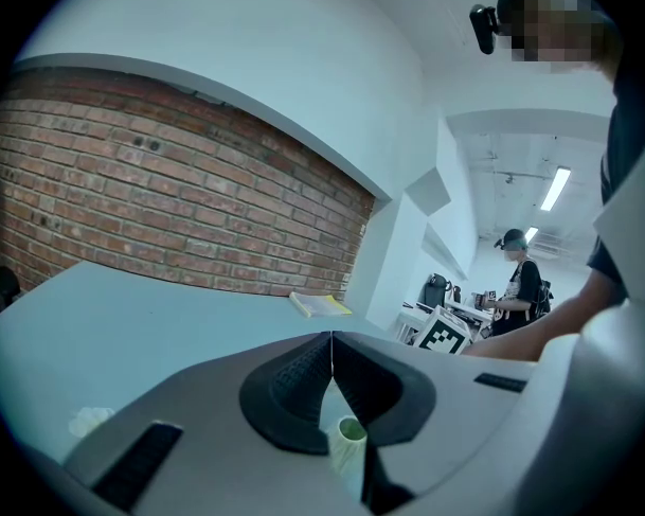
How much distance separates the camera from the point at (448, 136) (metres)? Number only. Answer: 0.726
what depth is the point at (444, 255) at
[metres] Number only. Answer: 1.951
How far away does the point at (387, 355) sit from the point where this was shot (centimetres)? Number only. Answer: 7.1
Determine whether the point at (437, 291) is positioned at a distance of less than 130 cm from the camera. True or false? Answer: false
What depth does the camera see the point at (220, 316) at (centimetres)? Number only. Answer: 42.4
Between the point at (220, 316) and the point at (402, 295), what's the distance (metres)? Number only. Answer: 1.049
